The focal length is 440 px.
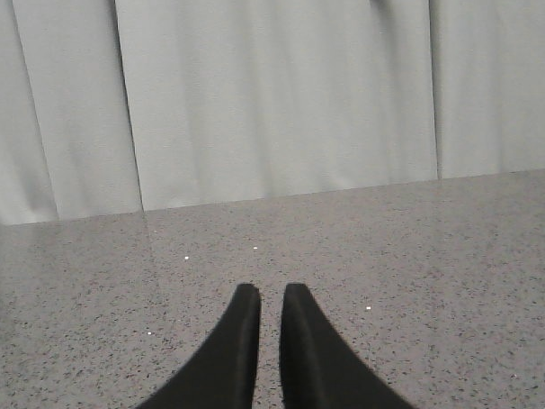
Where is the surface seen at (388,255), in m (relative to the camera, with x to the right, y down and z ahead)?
(0.110, 0.048, 0.424)

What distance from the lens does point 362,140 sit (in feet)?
2.073

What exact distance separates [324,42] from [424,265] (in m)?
0.342

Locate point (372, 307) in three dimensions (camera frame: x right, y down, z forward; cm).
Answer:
(7.6, 7.8, 34.0)

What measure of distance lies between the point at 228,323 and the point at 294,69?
0.564 meters

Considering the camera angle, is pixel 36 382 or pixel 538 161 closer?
pixel 36 382

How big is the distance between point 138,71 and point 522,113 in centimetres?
54.9

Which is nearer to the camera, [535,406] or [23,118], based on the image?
[535,406]

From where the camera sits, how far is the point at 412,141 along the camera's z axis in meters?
0.638

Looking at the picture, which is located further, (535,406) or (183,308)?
(183,308)

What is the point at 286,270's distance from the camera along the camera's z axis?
1.353ft

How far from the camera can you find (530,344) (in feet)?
0.924

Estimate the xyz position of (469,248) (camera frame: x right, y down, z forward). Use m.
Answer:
(0.185, 0.041, 0.422)

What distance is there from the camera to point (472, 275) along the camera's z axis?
0.373m

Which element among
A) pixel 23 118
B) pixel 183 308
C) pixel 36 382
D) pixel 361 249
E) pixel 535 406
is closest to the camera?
pixel 535 406

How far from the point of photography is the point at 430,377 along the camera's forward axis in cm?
26.3

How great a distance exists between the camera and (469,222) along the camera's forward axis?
0.482 m

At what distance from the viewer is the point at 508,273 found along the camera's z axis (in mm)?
370

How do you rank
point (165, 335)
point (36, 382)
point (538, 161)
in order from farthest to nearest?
point (538, 161) > point (165, 335) > point (36, 382)

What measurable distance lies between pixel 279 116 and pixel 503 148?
339 mm

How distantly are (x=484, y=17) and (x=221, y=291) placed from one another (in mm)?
505

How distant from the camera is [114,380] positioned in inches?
11.35

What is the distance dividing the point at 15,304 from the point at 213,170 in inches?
11.87
